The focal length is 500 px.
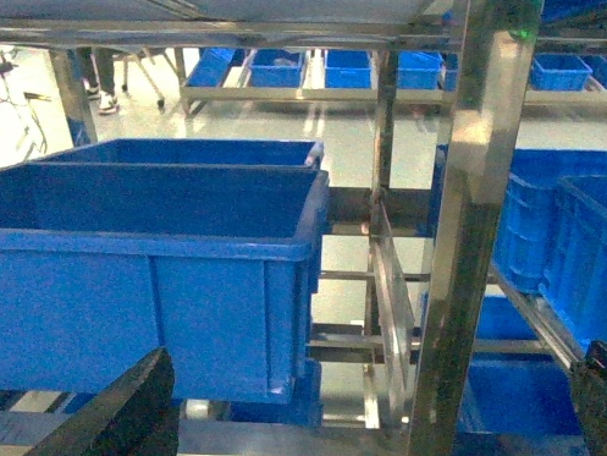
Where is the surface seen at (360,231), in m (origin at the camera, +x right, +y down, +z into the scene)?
(0.127, 0.009, 1.090)

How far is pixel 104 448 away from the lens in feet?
0.25

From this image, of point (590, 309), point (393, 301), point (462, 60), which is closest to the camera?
point (462, 60)

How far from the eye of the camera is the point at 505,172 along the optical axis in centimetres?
28.3

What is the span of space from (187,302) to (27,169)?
1.653 feet

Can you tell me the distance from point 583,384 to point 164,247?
0.38 meters

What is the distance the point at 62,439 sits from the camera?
0.07 m

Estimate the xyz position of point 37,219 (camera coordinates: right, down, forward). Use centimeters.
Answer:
(-42.4, -1.3, 81.7)

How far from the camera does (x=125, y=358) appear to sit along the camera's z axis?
48.4cm

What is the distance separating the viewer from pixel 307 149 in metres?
1.05

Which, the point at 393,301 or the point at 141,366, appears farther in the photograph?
the point at 393,301

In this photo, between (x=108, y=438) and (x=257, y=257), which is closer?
(x=108, y=438)

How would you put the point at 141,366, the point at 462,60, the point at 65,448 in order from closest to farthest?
the point at 65,448 → the point at 141,366 → the point at 462,60

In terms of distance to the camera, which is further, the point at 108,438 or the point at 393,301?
the point at 393,301

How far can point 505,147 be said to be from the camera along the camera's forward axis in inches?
10.80

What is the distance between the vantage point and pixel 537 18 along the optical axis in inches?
9.59

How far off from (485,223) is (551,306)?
1.382 feet

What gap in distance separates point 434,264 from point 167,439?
0.824ft

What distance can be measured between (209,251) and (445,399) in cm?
22.6

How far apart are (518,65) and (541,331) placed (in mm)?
501

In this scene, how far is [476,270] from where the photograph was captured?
0.32 m

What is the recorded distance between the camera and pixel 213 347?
0.47 metres

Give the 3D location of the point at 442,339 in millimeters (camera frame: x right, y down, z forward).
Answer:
(100, 80, 346)
